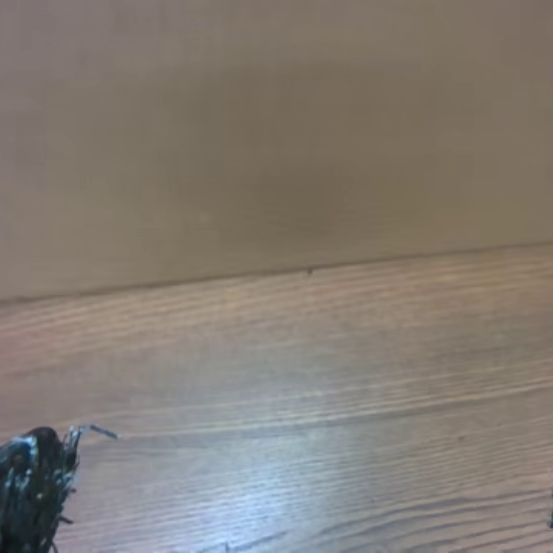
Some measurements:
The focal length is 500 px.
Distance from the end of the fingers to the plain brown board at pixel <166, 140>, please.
32.4 cm
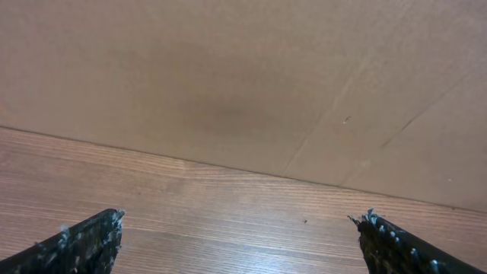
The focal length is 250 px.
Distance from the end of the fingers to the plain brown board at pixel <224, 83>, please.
30.9 cm
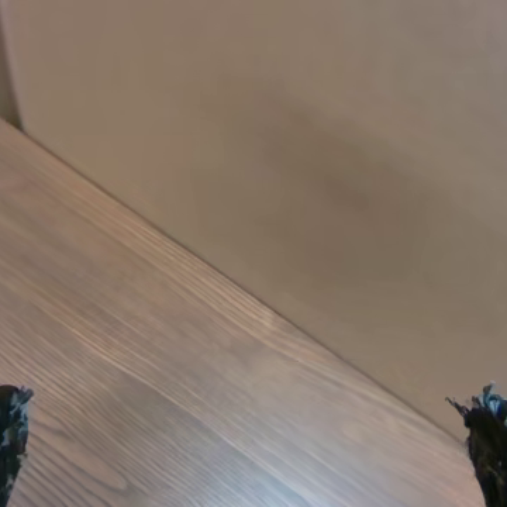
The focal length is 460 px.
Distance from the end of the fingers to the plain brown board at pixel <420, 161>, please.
29.8 cm
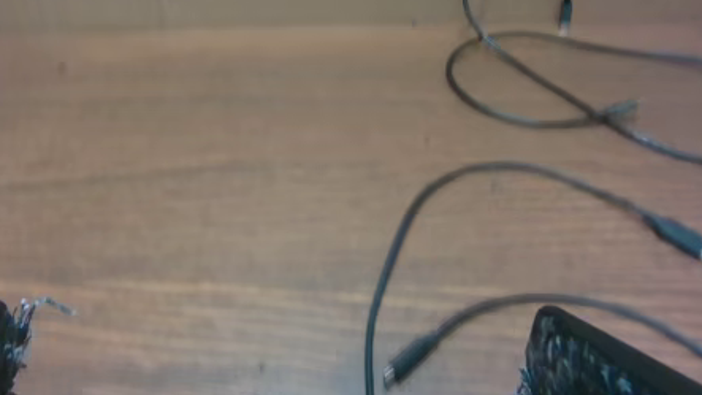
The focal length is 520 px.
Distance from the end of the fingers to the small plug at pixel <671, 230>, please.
34.1 cm
